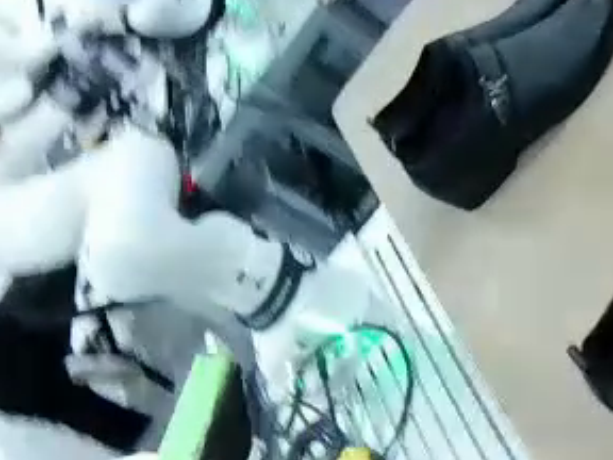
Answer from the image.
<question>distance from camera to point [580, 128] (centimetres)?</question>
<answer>66</answer>
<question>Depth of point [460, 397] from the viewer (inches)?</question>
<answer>33</answer>
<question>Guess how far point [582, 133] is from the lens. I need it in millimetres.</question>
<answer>655</answer>
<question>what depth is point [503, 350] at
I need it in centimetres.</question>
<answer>62</answer>
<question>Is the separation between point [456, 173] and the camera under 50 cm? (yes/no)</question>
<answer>no</answer>
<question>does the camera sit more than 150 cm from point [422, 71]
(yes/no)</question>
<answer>no</answer>
